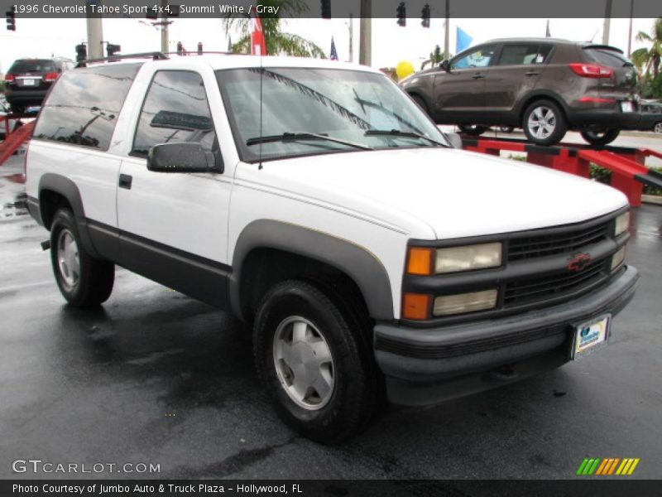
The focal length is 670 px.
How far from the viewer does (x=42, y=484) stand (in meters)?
3.02

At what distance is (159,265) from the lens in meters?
4.21

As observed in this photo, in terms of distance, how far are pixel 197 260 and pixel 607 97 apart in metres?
7.45

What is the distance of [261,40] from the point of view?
7.64 m

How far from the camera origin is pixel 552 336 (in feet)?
10.1

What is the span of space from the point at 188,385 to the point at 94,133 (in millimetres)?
2068

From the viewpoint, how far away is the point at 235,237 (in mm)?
3580

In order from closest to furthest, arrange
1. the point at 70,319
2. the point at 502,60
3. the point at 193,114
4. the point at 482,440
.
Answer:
1. the point at 482,440
2. the point at 193,114
3. the point at 70,319
4. the point at 502,60

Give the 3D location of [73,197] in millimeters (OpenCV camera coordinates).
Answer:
(-1933, -382, 5020)

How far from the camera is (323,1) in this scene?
20.9 m

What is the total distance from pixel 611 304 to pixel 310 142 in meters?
1.82

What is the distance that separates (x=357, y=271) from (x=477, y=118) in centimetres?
851

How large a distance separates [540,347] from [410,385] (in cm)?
65

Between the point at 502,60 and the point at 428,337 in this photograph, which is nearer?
the point at 428,337

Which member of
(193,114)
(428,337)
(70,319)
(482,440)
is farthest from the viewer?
(70,319)

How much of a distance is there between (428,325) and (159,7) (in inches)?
971

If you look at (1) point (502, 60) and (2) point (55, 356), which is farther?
(1) point (502, 60)

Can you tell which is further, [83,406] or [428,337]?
[83,406]

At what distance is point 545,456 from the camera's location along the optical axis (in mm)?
3244

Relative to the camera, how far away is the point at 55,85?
5699 millimetres

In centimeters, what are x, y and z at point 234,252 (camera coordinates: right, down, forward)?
(-52, 2, 359)

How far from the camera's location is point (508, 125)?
10508mm

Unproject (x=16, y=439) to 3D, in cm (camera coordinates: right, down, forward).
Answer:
(-159, 97, 339)
